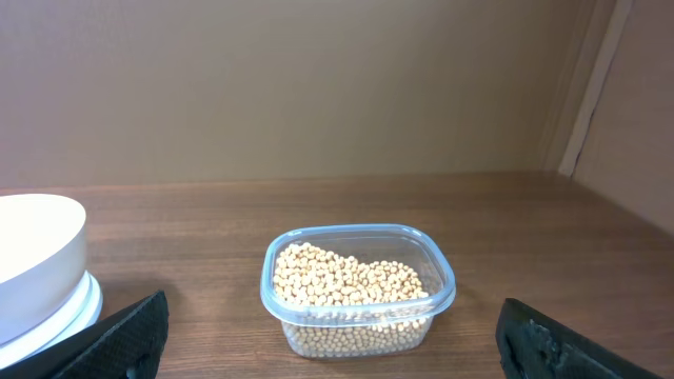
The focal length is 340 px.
Can you tell if pixel (212, 78) is closer to the camera than pixel (472, 352)? Write 1 for yes and 0 for no.
0

Can you tell if pixel (154, 156) is closer to the camera than pixel (422, 227)? Write 1 for yes and 0 for no.
0

Depth reading at pixel (118, 50)?
Looks like 51.3 cm.

Any idea how far pixel (442, 201) is from pixel (422, 227)?
~9.5 cm

Would you say pixel (618, 134) sits under 100 cm away from the camera? Write 1 for yes and 0 for no.
1

How far away from the viewer does pixel (442, 201) sit?
Pixel (442, 201) sits about 55.9 cm away.

